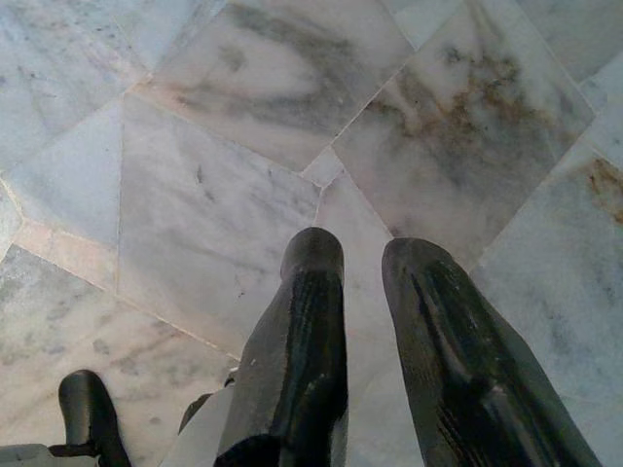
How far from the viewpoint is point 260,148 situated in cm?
67.8

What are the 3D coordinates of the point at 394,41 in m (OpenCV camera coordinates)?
(0.151, -0.344, 0.704)

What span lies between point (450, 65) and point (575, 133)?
260 millimetres

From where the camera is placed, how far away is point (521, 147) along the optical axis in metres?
0.70

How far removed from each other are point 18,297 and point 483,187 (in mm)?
811

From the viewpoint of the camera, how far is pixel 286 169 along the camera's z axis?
2.217ft

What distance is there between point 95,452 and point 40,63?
65.2cm

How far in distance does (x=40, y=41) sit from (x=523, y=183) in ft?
2.94

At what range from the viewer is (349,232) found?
0.67 metres

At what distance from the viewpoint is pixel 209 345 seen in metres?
0.64

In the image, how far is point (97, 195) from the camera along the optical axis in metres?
0.66

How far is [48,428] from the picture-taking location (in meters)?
0.62

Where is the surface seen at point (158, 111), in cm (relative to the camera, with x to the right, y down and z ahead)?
(-26.7, -20.9, 68.0)

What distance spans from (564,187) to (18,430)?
100.2cm

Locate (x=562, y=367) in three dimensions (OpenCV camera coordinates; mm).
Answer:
(436, 236, 676)

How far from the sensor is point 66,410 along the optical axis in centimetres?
60.9

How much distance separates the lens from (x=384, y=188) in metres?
0.68

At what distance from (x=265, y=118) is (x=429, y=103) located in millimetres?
295

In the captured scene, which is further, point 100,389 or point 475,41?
point 475,41
